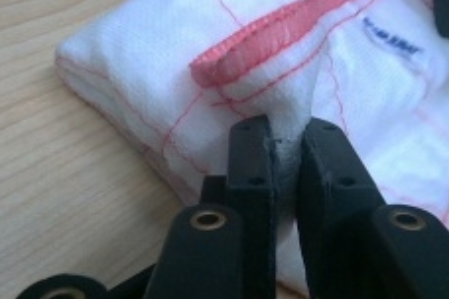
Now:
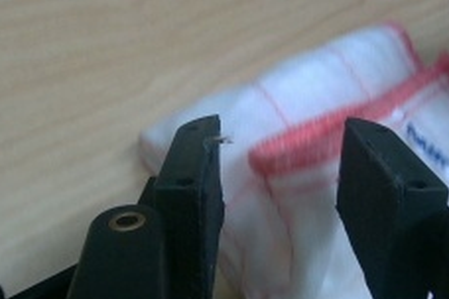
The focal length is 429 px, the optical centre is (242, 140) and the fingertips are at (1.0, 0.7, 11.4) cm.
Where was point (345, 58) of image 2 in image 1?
out of view
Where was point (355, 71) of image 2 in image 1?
out of view
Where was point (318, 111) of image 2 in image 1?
[269, 2]
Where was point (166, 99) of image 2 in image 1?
out of view
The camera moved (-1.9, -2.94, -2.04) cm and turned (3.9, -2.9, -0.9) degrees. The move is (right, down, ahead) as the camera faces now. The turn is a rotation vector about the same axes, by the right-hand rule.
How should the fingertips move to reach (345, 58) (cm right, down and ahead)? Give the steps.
Match in image 1: out of view, so can't triangulate
Estimated depth ≈ 18.3 cm
Right of the camera = (x − centre x) × depth ÷ focal length = (345 − 242) × 18.3 ÷ 429 = 4.4 cm
Down from the camera = (y − centre y) × depth ÷ focal length = (58 − 140) × 18.3 ÷ 429 = -3.5 cm
From the fingertips = (right, down, depth) − fingertips = (4.4, -3.5, 18.3) − (1.0, 0.7, 11.4) = (3.4, -4.2, 6.9) cm
If I closed now, would that point be between the fingertips? no
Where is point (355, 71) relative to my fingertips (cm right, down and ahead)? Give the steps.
Match in image 1: out of view, so can't triangulate
Estimated depth ≈ 18.2 cm
Right of the camera = (x − centre x) × depth ÷ focal length = (355 − 242) × 18.2 ÷ 429 = 4.8 cm
Down from the camera = (y − centre y) × depth ÷ focal length = (71 − 140) × 18.2 ÷ 429 = -2.9 cm
From the fingertips = (right, down, depth) − fingertips = (4.8, -2.9, 18.2) − (1.0, 0.7, 11.4) = (3.8, -3.6, 6.8) cm
If I closed now, would that point be between the fingertips? no
